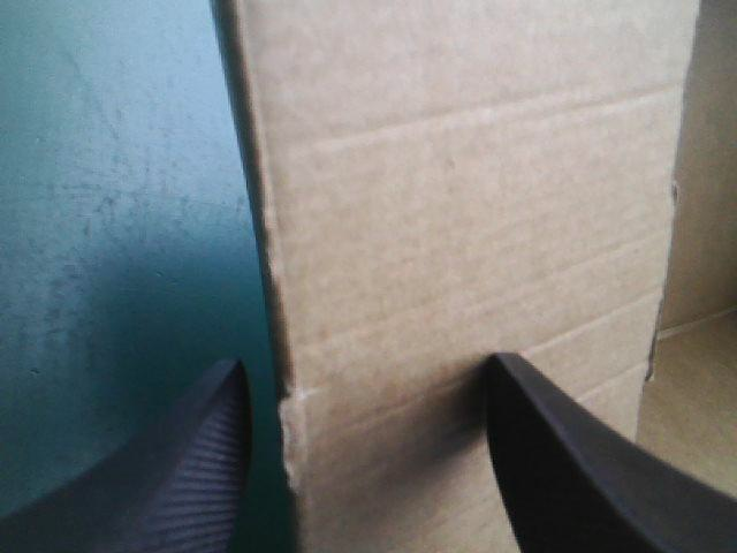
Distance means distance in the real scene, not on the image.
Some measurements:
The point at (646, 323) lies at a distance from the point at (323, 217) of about 10.0 cm.
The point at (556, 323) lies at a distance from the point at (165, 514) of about 8.9 cm.
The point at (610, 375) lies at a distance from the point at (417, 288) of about 7.1 cm.
